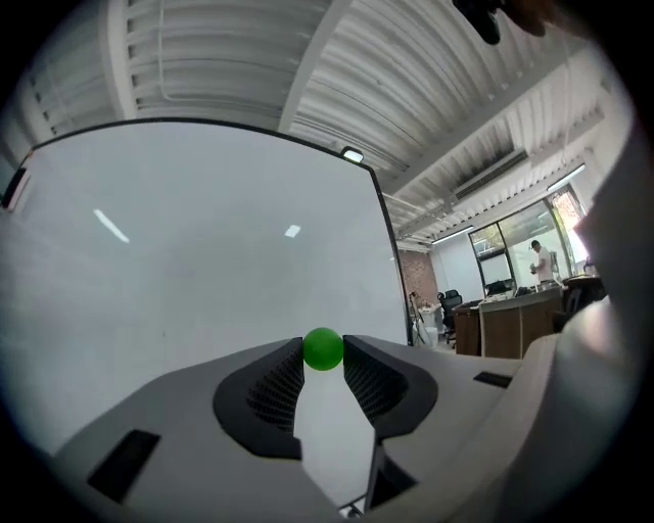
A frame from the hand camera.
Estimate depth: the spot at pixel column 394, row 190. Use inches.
82.9 inches
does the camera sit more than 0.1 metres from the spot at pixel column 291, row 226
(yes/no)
Yes
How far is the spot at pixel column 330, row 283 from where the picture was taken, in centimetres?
24.9 centimetres
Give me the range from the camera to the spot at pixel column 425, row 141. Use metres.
1.396 metres
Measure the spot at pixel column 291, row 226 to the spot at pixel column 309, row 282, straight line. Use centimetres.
9.4 centimetres
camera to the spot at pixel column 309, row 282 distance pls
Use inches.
9.1 inches
